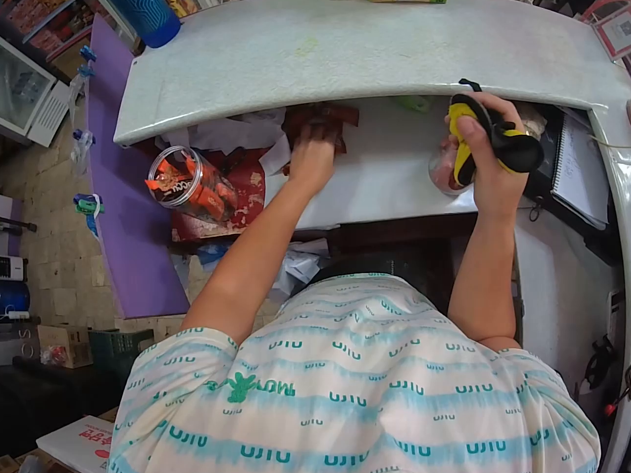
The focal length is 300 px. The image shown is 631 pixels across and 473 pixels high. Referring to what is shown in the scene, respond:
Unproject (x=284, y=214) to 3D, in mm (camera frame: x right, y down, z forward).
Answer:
(-45, -32, 440)

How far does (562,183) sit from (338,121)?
45.0cm

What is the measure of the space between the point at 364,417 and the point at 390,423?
27mm

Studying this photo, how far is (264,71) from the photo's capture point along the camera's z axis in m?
0.388

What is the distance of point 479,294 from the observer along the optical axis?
0.308 m

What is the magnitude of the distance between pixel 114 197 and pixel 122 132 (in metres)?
0.122

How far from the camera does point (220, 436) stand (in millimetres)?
152

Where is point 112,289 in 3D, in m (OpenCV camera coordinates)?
(-0.303, 0.075, 0.370)

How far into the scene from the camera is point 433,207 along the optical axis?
0.535 meters

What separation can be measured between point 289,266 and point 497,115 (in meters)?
0.559

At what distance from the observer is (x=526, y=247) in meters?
0.501

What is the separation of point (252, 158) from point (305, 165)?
0.538 ft

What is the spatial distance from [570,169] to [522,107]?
0.149 metres

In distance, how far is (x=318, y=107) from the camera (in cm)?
56.5

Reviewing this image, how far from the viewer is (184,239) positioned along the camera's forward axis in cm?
59.4

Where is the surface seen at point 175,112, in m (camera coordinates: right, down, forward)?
(-0.214, -0.190, 0.397)

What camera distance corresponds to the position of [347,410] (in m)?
0.184

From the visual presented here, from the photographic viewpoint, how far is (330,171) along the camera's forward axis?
0.498m
